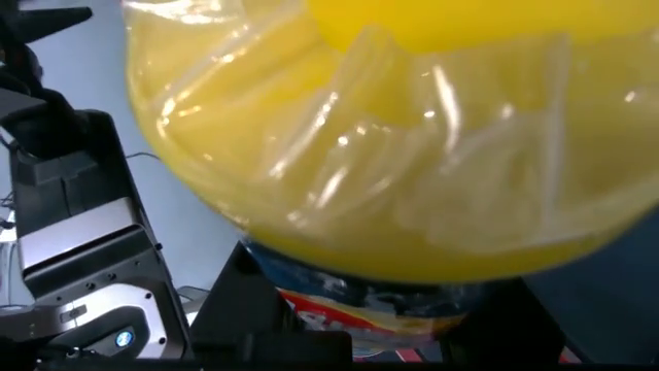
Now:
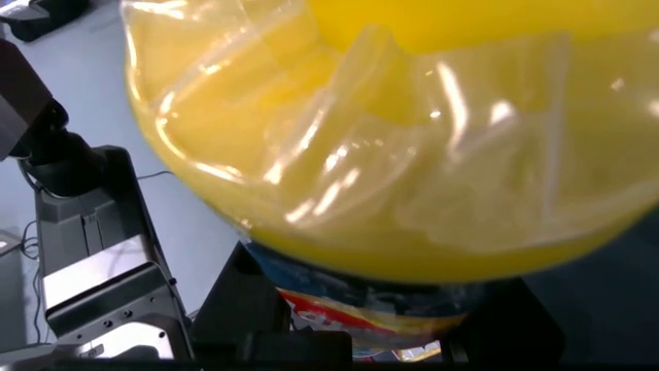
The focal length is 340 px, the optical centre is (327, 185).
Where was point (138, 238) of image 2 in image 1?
[123, 201]
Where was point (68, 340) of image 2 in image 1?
[47, 301]
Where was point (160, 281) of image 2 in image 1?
[145, 245]
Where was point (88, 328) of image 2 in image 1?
[68, 289]
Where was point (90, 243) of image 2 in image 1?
[70, 205]
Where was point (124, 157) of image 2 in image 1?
[107, 121]
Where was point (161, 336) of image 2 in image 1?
[147, 297]
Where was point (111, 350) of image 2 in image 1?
[95, 310]
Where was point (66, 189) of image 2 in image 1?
[44, 149]
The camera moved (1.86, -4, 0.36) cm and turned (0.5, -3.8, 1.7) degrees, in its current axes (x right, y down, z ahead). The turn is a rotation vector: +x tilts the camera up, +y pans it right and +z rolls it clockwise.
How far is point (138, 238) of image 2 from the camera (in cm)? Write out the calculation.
Match in image 1: (123, 201)
Lens distortion: small
With the camera's turn undone = (123, 201) rotated by (-0.5, 3.8, -1.7) degrees = (153, 209)
Disparity in y = 209 − 238 = -29 px
Pixels from centre = 209 − 185 = 24 px
Depth = (focal length × move down − pixels from centre × move ahead) / disparity = (340 × (-4) − 24 × 0.36) / (-29) = (-1360 − 8.64) / (-29) = -1368.64 / (-29) = 47.2 cm
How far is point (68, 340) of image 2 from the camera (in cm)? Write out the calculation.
Match in image 1: (47, 301)
Lens distortion: small
With the camera's turn undone = (47, 301) rotated by (-0.5, 3.8, -1.7) degrees = (86, 306)
Disparity in y = 306 − 340 = -34 px
Pixels from centre = 306 − 185 = 121 px
Depth = (focal length × move down − pixels from centre × move ahead) / disparity = (340 × (-4) − 121 × 0.36) / (-34) = (-1360 − 43.56) / (-34) = -1403.56 / (-34) = 41.3 cm
